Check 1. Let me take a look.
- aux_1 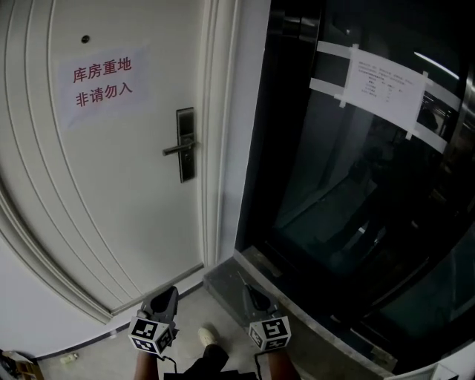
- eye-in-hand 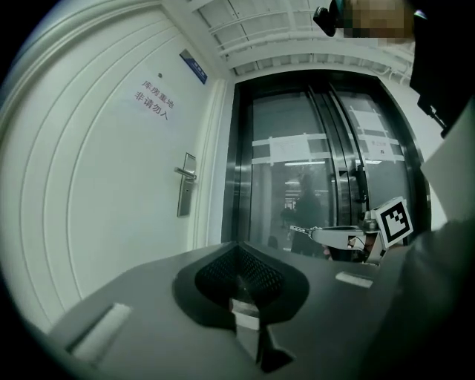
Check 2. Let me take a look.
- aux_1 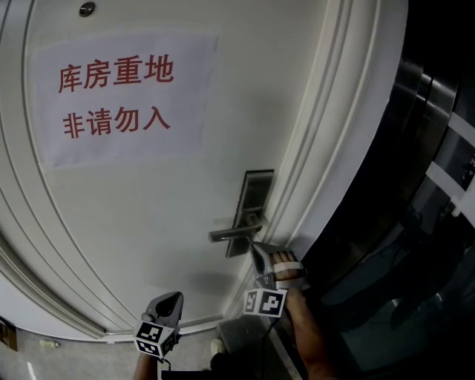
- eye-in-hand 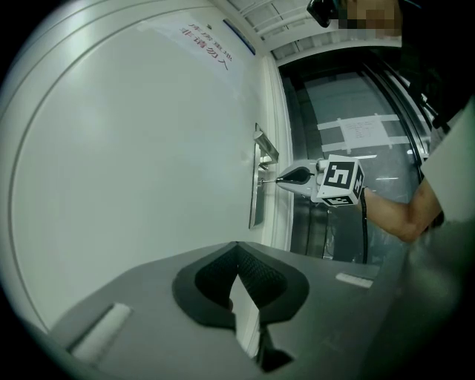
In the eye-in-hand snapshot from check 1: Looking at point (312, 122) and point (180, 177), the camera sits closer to point (180, 177).
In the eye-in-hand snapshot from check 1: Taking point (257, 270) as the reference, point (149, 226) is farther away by 29cm.
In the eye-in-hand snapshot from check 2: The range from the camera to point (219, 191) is 22cm.
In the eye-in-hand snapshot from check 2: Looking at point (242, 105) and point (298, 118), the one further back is point (298, 118).
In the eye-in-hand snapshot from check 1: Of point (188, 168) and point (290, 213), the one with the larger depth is point (290, 213).
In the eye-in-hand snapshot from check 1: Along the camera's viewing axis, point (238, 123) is 97cm out.
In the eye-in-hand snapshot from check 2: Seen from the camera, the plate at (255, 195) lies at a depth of 31cm.
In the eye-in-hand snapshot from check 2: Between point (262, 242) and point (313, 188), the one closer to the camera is point (313, 188).
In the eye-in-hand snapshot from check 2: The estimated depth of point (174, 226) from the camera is 15cm.
